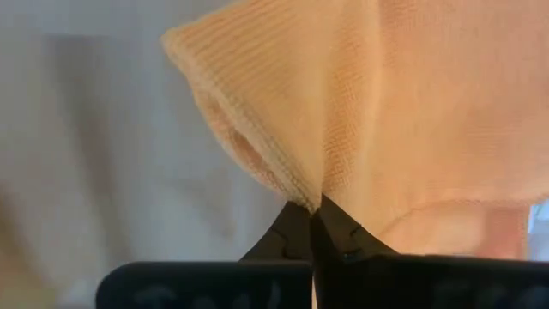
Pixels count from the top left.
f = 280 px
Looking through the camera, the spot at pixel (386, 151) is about 146 mm away.
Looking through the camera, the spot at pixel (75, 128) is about 139 mm away.
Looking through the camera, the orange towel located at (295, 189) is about 97 mm away.
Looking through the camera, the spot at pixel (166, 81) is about 131 mm away.
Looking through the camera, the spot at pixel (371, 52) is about 125 mm away.
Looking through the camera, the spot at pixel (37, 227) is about 165 mm away.
